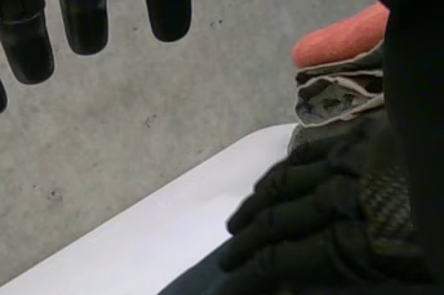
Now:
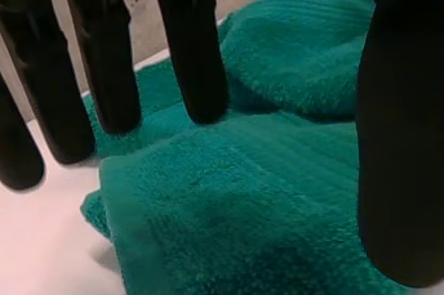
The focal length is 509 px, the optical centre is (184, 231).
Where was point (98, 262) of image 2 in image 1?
out of view
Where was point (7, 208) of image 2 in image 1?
out of view
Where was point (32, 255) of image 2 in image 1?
out of view
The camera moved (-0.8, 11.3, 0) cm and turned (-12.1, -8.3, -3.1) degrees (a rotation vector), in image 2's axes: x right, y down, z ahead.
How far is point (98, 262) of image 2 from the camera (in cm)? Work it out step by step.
In image 1: out of view, so can't triangulate
Estimated depth ~ 26.4 cm
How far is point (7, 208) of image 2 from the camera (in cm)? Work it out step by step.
In image 1: out of view, so can't triangulate
Estimated depth ~ 39.3 cm
